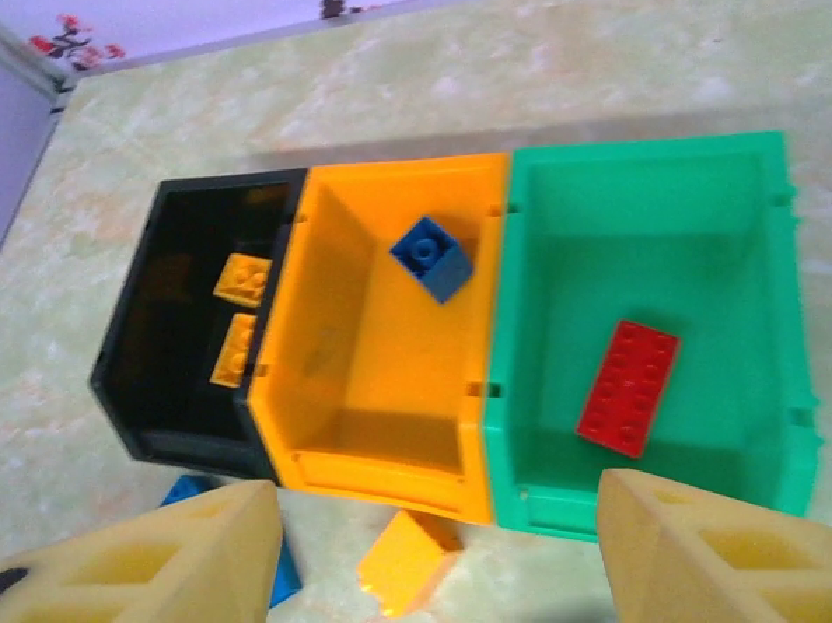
Operator: Taking the red brick at (628, 388) as the reference point, is the orange bin at (353, 364) to the right or to the left in the picture?
Robot: Left
Operator: Which direction on screen, down or up, brings the green bin at (591, 266) to the red brick at (628, 388)?
Robot: Down
Operator: Out of reach or not: with a 30 in straight-line reach from the fingertips, is the black bin at (150, 406) out of reach?
Robot: No
Operator: Relative position in the image: is the black bin at (150, 406) right or left of the green bin at (591, 266)?
Robot: Left
Operator: Relative to the photo, should the orange bin at (353, 364) be pushed down or up so it arrives at the green bin at (591, 266)?
Robot: Up
